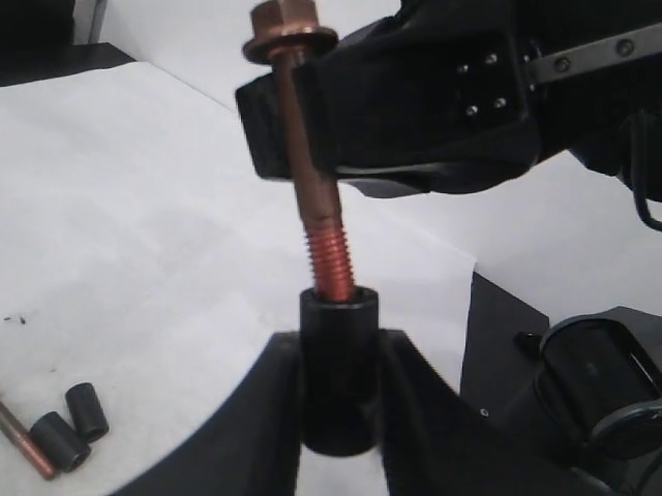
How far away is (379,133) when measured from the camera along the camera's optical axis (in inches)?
4.88

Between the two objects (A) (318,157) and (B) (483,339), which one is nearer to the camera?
(A) (318,157)

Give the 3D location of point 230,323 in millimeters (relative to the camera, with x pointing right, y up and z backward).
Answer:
(-90, -87, -451)

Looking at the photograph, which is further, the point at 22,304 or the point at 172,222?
the point at 172,222

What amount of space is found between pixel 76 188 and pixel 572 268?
595 millimetres

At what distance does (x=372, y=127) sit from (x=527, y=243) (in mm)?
612

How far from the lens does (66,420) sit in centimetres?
32.6

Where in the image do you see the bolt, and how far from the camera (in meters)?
(307, 155), 0.111 meters

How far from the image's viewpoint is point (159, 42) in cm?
75.9

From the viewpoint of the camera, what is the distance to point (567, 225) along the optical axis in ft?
2.140

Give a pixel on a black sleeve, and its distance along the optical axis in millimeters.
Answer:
(339,376), 105 millimeters

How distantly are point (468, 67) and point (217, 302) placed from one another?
37.9 centimetres

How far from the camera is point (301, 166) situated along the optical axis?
111 mm

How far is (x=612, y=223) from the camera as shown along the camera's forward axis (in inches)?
24.90

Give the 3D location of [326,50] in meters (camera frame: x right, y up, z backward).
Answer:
(-0.001, 0.040, -0.116)

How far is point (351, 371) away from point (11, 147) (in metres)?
0.518

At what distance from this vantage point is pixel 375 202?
2.439ft

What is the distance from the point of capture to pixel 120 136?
598mm

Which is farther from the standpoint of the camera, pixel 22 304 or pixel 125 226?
pixel 125 226
